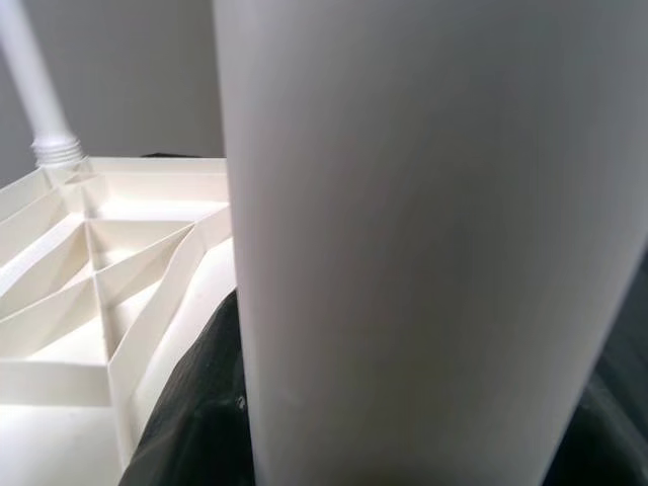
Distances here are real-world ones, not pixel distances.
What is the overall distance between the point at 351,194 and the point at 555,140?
0.079ft

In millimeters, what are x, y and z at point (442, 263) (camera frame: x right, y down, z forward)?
(15, 3, 51)

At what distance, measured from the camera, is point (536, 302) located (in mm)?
54

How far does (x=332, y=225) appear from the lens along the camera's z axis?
2.04 inches

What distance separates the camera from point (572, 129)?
4.6cm

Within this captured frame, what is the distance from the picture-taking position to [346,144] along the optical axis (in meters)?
0.048

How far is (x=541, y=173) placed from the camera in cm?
4.8

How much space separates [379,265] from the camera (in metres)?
0.052

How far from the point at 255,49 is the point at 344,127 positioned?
0.048ft

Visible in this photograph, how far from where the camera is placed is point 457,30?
43 mm

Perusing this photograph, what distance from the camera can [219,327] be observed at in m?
0.068

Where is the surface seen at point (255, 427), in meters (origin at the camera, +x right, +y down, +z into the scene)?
(-0.010, 0.029, 0.063)
